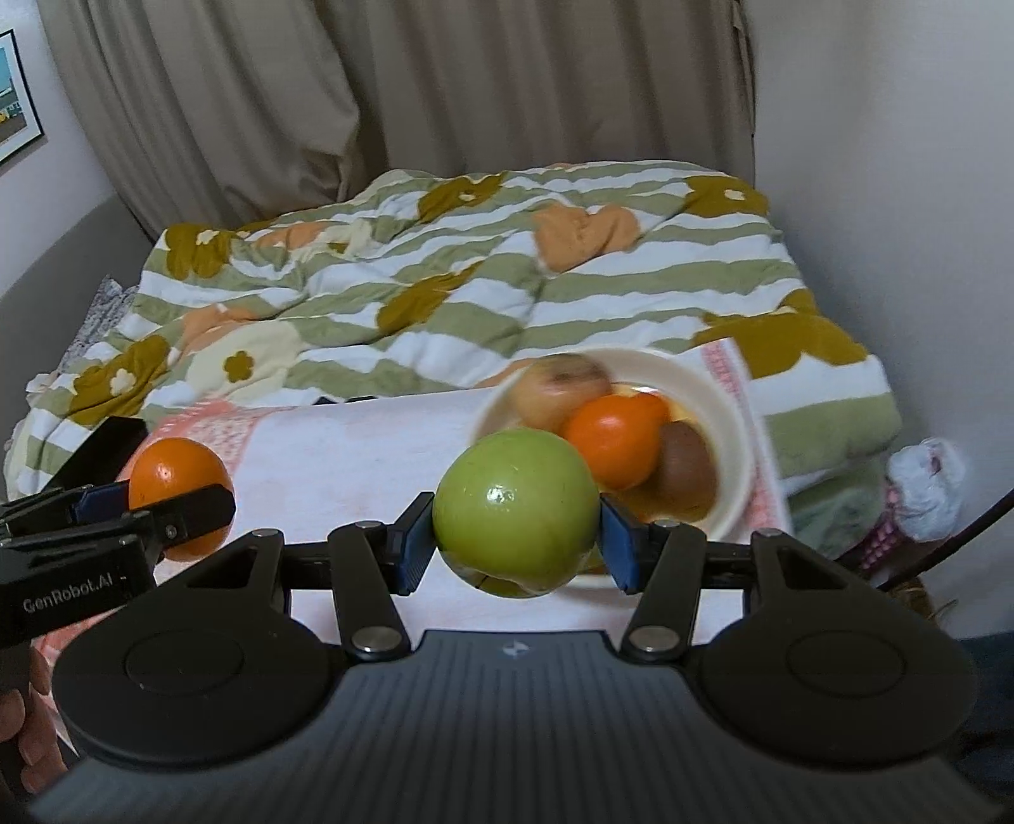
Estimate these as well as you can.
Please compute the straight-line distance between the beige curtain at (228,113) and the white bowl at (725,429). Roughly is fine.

approximately 1548 millimeters

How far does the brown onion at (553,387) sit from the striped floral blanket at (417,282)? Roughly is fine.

approximately 686 millimeters

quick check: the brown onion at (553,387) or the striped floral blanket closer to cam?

the brown onion

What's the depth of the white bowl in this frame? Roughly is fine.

approximately 318 millimeters

